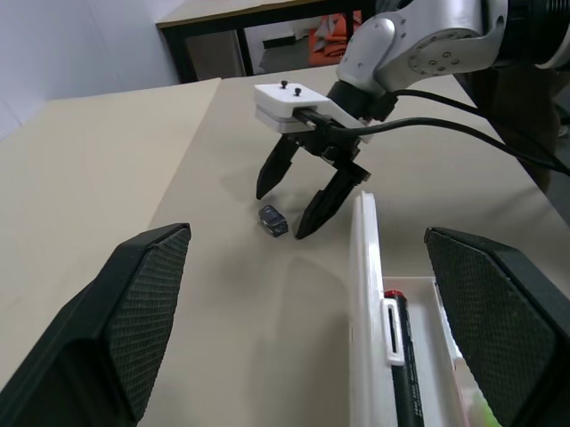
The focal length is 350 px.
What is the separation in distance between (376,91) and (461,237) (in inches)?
9.60

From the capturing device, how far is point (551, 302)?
2.38 inches

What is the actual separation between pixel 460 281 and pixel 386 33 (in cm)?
25.2

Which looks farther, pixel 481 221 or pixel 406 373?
pixel 481 221

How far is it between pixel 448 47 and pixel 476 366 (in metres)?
0.251

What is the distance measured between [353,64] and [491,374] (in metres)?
0.277

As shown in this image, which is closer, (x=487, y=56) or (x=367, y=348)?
(x=367, y=348)

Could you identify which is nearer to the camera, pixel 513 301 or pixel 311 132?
pixel 513 301

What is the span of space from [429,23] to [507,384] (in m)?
0.260

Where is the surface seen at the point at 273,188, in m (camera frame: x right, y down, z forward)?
(-0.011, -0.030, 0.403)

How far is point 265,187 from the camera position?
1.202 ft

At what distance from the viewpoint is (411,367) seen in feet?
0.625

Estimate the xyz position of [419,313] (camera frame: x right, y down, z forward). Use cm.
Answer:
(9.6, 7.1, 24.7)

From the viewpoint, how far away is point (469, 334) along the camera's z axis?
0.079 meters

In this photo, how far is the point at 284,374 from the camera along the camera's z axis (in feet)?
0.775

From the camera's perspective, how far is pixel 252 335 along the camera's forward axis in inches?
10.38

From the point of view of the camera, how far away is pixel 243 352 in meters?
0.254

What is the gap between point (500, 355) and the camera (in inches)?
2.68

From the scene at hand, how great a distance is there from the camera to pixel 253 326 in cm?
27.0

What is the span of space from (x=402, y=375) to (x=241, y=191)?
0.901 ft

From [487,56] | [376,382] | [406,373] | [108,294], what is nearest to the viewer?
[108,294]

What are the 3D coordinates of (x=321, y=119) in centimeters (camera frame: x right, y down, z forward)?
(3.0, -7.4, 27.1)

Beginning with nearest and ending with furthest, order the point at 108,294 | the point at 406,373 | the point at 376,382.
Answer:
the point at 108,294 < the point at 376,382 < the point at 406,373
